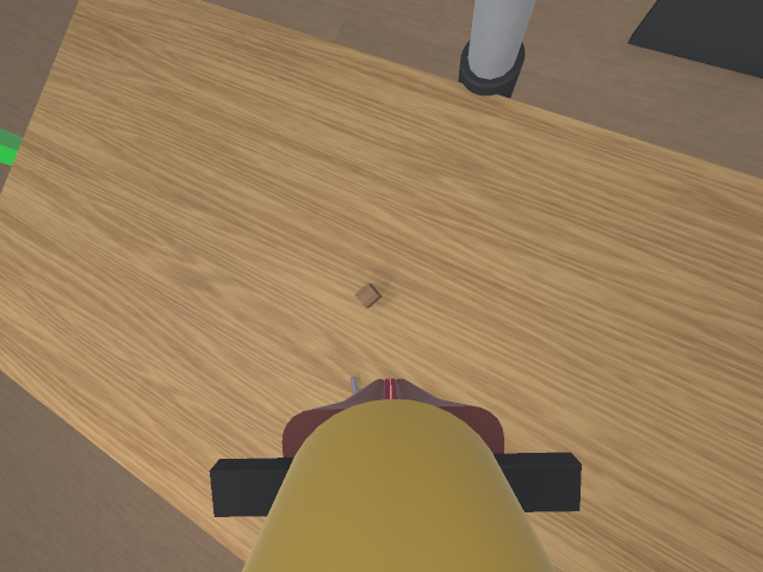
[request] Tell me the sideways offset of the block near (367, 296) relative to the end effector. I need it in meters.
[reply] Left: 0.030 meters.
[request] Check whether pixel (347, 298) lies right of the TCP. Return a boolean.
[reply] False
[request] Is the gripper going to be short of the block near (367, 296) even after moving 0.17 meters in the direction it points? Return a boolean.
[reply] True
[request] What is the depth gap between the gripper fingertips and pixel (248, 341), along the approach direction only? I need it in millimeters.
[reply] 341 millimeters.
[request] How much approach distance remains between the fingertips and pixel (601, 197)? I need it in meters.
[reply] 0.276 meters.
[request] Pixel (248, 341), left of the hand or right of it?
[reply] Left.
